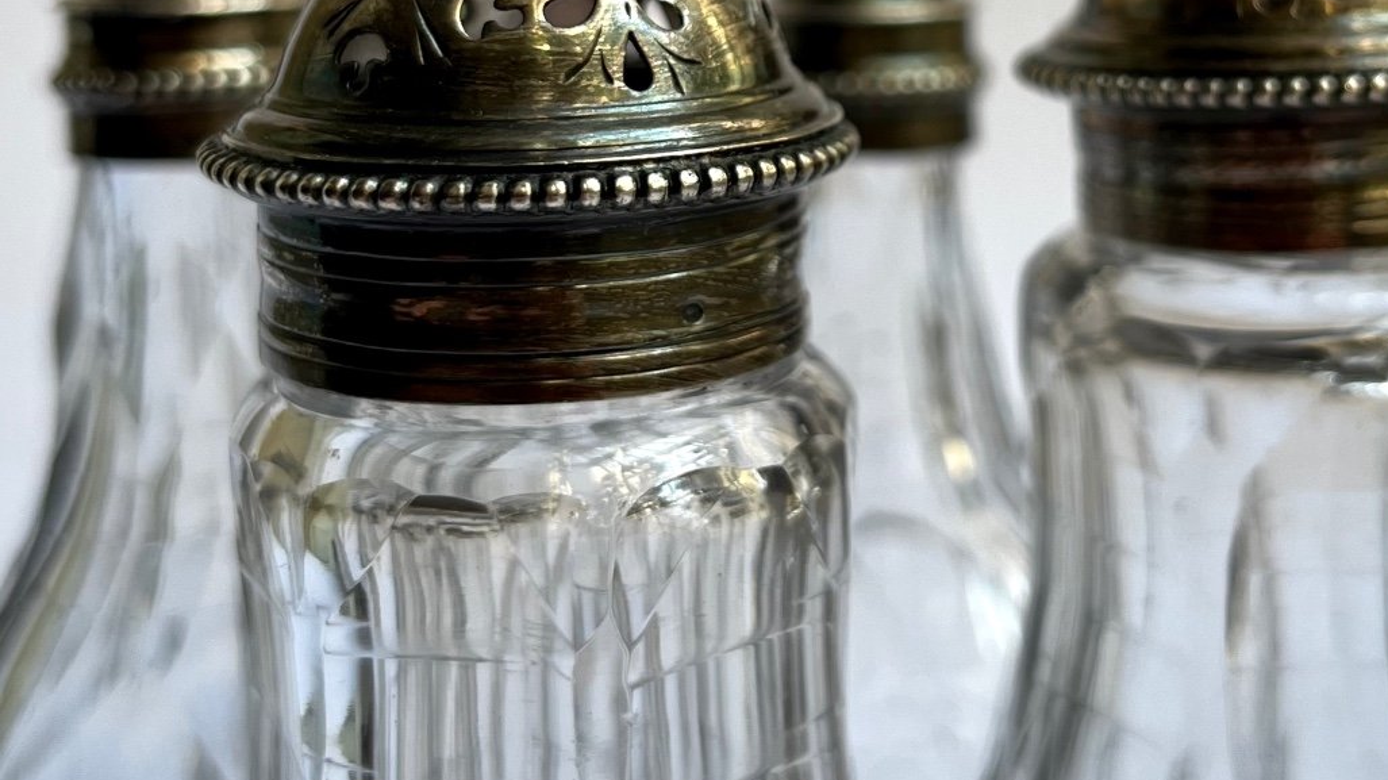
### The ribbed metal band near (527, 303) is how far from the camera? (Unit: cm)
18.1 centimeters from the camera.

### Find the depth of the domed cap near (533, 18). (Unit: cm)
Somewhere near 18.0 centimeters.

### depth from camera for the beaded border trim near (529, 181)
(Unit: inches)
Estimated at 6.8 inches.

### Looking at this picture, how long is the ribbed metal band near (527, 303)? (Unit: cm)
I make the ribbed metal band near (527, 303) about 3.5 centimeters.

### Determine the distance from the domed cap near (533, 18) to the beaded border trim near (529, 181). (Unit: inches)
Roughly 0.5 inches.

